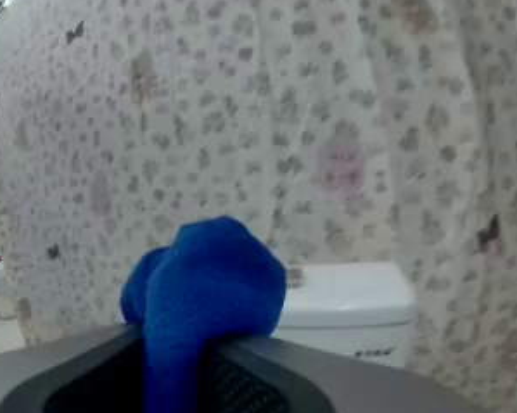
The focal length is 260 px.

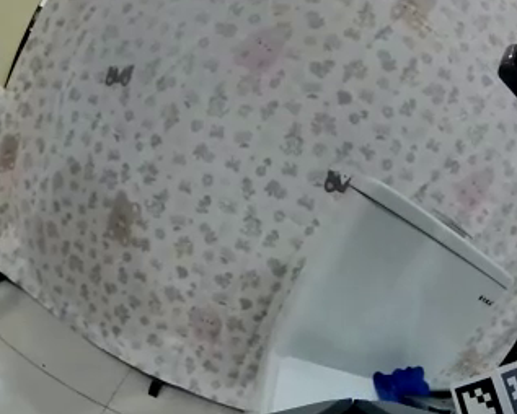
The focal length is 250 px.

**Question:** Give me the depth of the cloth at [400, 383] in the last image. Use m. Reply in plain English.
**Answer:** Along the camera's viewing axis, the cloth at [400, 383] in the last image is 0.279 meters out.

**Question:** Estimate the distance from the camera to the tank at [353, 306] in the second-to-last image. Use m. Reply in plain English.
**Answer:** The tank at [353, 306] in the second-to-last image lies at roughly 0.315 meters from the camera.

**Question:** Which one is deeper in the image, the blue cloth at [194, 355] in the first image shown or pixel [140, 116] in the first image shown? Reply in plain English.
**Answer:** Between pixel [140, 116] in the first image shown and the blue cloth at [194, 355] in the first image shown, the object deeper in the scene is pixel [140, 116] in the first image shown.

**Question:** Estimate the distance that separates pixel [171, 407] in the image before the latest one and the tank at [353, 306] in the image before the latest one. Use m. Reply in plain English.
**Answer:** A string stretched from pixel [171, 407] in the image before the latest one to the tank at [353, 306] in the image before the latest one would measure 0.275 meters.

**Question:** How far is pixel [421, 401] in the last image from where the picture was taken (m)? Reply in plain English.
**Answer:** From where the picture was taken, pixel [421, 401] in the last image is about 0.227 meters away.

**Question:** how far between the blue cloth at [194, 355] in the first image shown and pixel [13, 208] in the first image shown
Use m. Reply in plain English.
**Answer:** The straight-line distance between the blue cloth at [194, 355] in the first image shown and pixel [13, 208] in the first image shown is 1.141 meters.

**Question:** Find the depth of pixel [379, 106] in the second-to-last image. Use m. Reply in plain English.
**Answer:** The distance between the lens and pixel [379, 106] in the second-to-last image is 0.480 meters.

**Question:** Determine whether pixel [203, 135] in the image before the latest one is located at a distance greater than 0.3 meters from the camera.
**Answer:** Yep

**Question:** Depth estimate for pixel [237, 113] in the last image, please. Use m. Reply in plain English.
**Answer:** The estimated depth of pixel [237, 113] in the last image from the camera is 0.553 meters.

